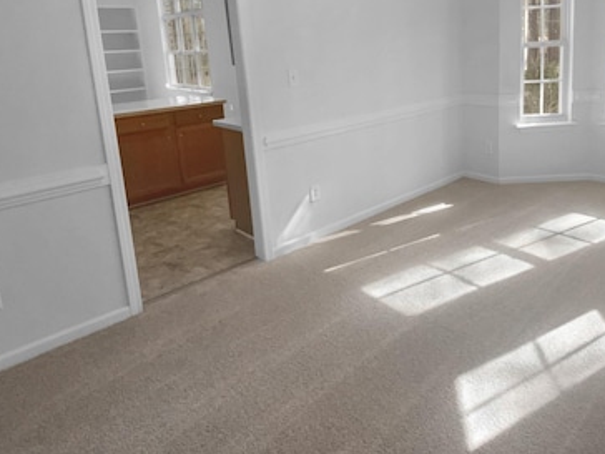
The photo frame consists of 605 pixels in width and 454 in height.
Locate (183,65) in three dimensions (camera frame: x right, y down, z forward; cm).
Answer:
(-150, -210, 699)

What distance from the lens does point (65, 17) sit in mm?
2792

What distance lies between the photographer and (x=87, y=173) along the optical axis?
304 cm

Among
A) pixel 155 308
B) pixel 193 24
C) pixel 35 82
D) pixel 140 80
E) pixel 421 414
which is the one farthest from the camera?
pixel 140 80

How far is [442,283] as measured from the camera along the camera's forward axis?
10.8 ft

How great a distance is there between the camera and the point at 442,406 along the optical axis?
2.28 metres

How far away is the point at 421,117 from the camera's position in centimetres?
485

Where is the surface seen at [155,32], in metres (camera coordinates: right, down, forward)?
(-1.93, -2.61, 7.25)

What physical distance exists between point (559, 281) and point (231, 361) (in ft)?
6.39

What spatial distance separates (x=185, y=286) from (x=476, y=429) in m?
2.14

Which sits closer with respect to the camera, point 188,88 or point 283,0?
point 283,0

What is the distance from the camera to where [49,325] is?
122 inches

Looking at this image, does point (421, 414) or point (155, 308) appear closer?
point (421, 414)

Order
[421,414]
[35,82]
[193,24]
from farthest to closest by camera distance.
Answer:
[193,24] → [35,82] → [421,414]

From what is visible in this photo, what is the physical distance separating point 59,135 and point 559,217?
356 centimetres

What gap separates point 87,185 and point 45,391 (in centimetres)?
101

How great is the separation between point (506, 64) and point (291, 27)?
2301 millimetres

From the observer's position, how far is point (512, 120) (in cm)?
493

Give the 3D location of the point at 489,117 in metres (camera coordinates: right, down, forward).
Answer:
(1.87, -1.09, 5.03)

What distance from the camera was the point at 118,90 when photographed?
25.3ft

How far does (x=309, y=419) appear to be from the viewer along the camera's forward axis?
7.68ft

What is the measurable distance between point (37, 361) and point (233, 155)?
1825 mm

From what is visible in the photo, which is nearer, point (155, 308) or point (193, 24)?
point (155, 308)
